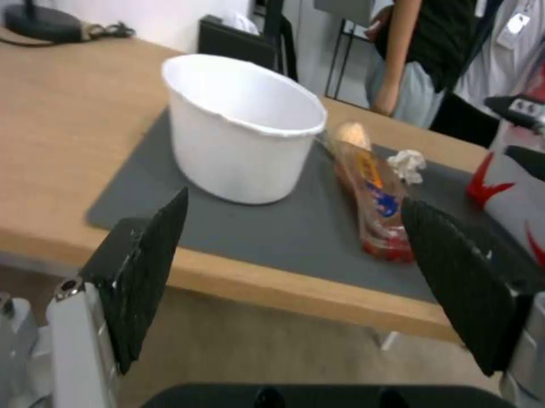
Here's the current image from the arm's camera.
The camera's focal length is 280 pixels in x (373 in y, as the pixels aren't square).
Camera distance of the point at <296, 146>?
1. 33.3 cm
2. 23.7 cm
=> 1
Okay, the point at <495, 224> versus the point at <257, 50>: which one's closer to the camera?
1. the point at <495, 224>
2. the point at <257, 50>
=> 1
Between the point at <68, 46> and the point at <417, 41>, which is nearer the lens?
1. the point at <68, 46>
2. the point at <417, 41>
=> 1
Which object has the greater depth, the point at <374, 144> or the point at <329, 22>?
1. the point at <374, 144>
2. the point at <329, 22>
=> 2
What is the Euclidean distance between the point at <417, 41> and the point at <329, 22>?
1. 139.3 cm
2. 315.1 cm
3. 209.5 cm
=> 3
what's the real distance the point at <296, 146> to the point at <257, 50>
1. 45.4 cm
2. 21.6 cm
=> 1
